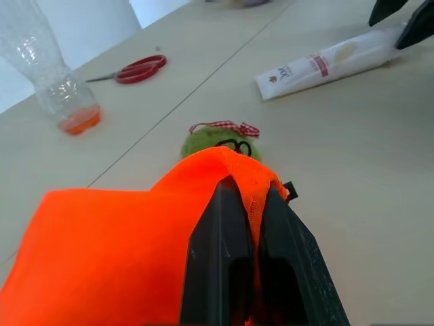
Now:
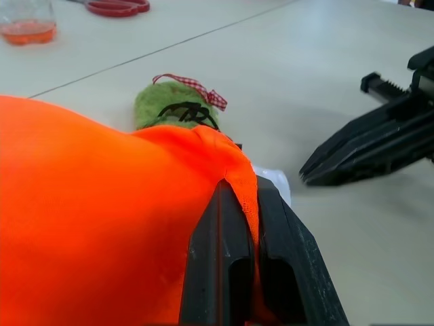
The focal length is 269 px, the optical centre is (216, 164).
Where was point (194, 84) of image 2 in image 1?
[225, 124]
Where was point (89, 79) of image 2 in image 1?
[138, 145]
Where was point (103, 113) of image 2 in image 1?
[158, 172]
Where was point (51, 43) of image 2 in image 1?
[101, 123]
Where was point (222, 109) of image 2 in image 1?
[257, 136]
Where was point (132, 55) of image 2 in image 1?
[165, 110]
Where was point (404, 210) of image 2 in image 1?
out of view
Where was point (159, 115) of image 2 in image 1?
hidden
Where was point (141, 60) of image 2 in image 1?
[174, 113]
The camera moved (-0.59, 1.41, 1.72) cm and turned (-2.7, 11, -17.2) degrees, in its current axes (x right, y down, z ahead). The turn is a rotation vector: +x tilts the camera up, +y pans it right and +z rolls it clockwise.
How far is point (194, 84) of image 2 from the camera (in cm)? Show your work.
Match in image 1: (225, 124)
Lens distortion: small
With the camera's turn undone = (225, 124) rotated by (2.7, -11, 17.2) degrees = (187, 107)
Shift in y = 107 - 84 = 23 px
Pixels from centre = 107 - 164 = -57 px
Depth = (focal length * move down - pixels from centre * move ahead) / shift = (269 * 1.41 - (-57) * 1.72) / 23 = (379.29 - (-98.04)) / 23 = 477.33 / 23 = 20.8 cm
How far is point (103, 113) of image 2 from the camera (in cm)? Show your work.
Match in image 1: (158, 172)
Lens distortion: small
With the camera's turn undone = (158, 172) rotated by (2.7, -11, 17.2) degrees = (104, 133)
Shift in y = 133 - 113 = 20 px
Pixels from centre = 133 - 164 = -31 px
Depth = (focal length * move down - pixels from centre * move ahead) / shift = (269 * 1.41 - (-31) * 1.72) / 20 = (379.29 - (-53.32)) / 20 = 432.61 / 20 = 21.6 cm
